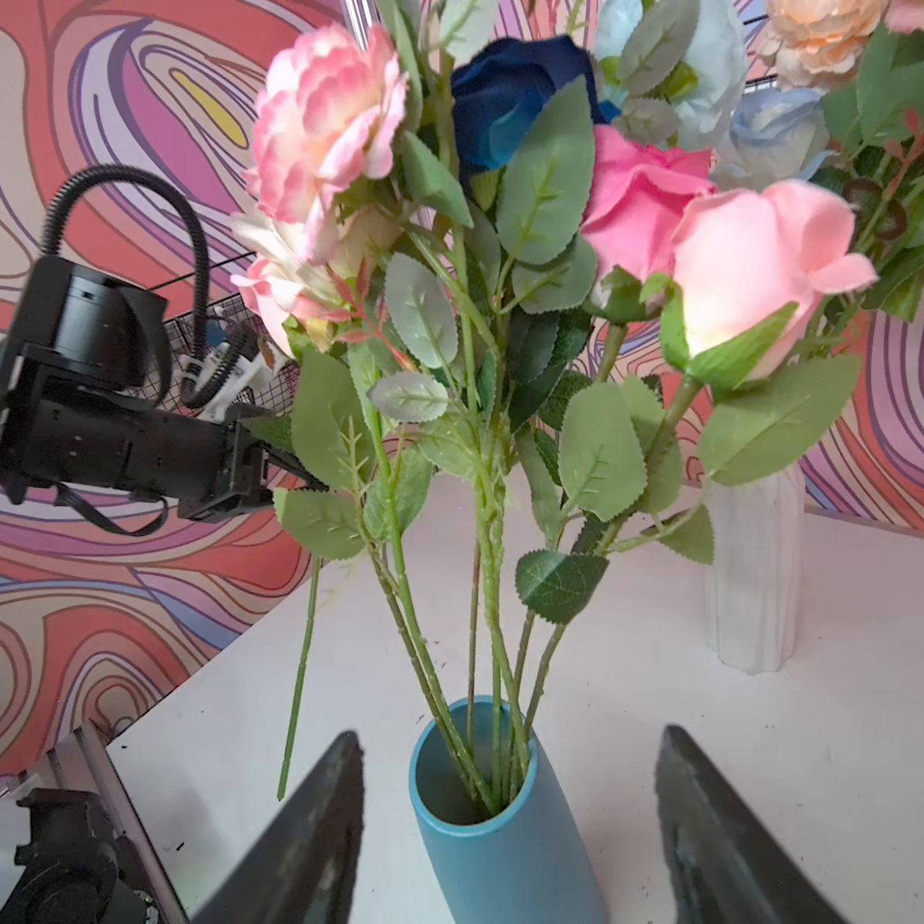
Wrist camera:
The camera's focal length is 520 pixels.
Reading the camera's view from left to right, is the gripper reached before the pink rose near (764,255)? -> yes
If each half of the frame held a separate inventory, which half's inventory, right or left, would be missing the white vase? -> left
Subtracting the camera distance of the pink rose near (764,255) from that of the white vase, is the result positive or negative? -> positive
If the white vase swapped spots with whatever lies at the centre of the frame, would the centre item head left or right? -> right
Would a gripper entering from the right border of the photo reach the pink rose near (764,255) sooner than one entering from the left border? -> yes
